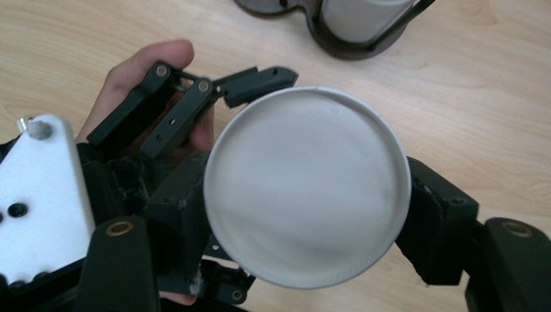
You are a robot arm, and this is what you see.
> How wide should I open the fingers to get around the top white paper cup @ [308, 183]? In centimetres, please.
Maybe 5.5 cm.
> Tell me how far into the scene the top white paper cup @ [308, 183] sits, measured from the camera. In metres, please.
I'd estimate 0.077 m.
